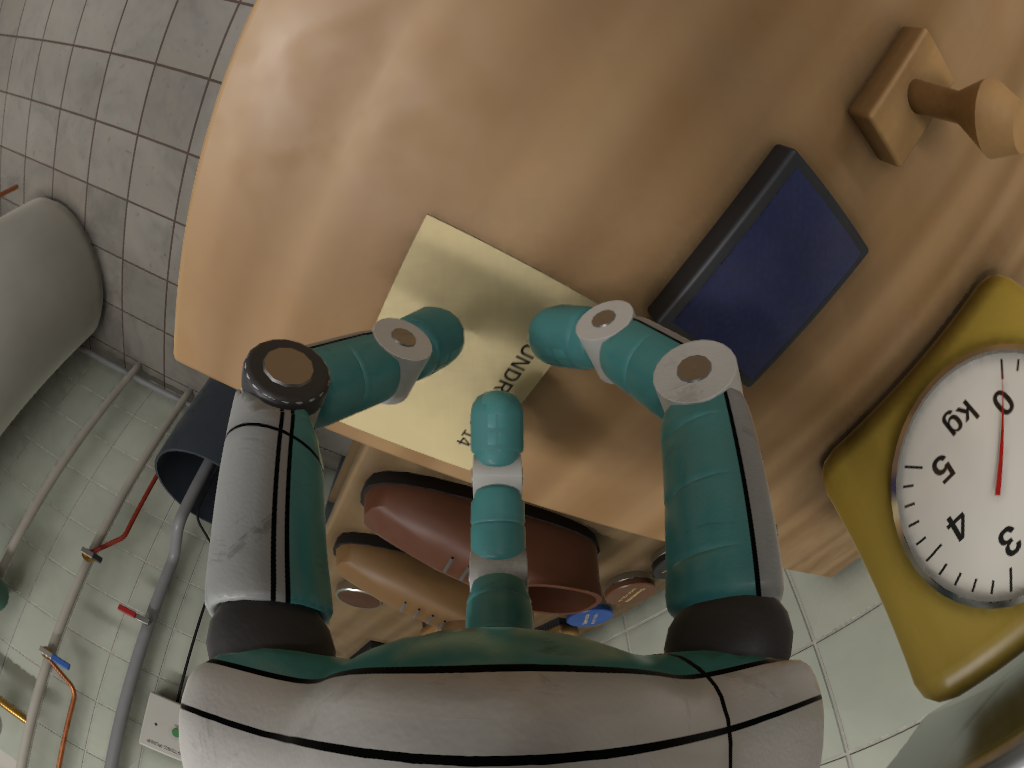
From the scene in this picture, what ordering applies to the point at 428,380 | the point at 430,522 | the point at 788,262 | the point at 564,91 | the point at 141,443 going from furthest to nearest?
the point at 141,443 → the point at 430,522 → the point at 428,380 → the point at 788,262 → the point at 564,91

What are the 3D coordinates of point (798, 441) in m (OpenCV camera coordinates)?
(0.162, 0.032, 0.203)

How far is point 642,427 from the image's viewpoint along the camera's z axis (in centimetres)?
18.8

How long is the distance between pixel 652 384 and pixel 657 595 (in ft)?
2.120

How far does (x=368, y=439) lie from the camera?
0.614 ft

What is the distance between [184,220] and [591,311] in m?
1.239

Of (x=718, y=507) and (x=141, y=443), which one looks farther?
(x=141, y=443)

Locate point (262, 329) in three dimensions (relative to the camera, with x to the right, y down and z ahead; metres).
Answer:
(-0.099, -0.022, 0.149)

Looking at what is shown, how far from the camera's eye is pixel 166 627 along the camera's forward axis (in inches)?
29.33

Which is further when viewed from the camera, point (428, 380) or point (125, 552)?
point (125, 552)

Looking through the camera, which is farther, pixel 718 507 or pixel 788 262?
pixel 788 262

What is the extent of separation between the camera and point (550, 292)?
144 mm

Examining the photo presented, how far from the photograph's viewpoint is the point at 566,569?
0.388m

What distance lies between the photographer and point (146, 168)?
74.2 cm

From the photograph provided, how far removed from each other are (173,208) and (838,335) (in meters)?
1.332

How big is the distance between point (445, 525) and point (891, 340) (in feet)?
1.168

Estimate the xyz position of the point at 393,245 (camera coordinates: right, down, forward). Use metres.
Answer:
(-0.039, -0.046, 0.133)

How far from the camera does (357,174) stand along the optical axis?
0.117m

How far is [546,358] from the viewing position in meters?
0.123

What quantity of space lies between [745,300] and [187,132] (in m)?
1.213

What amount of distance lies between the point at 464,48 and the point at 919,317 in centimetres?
24.5

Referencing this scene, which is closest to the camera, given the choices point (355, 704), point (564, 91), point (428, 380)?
point (355, 704)

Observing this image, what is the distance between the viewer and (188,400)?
117.9 centimetres
